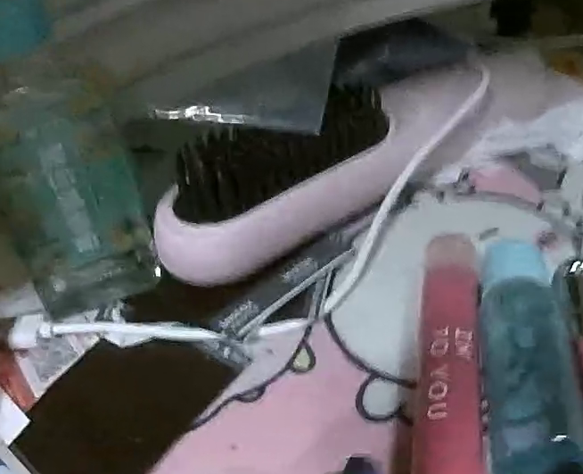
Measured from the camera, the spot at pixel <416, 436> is 12 centimeters away.
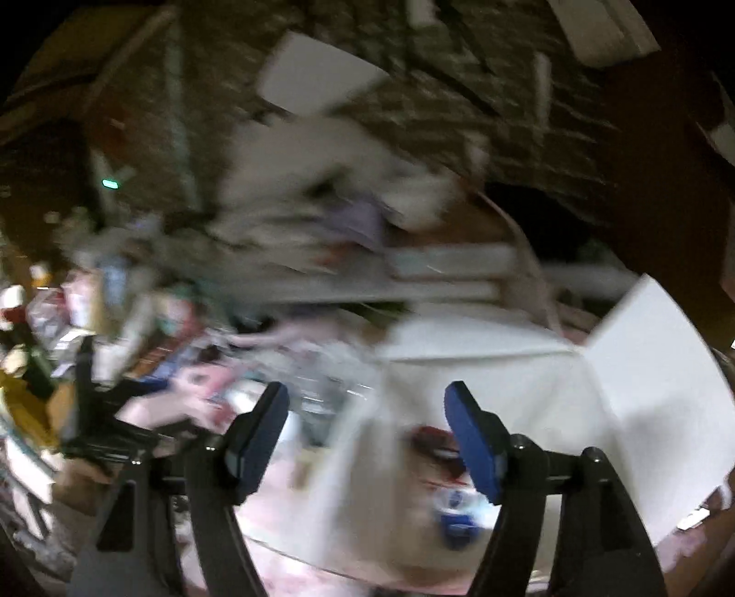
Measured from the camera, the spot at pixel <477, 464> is 8 centimeters away.
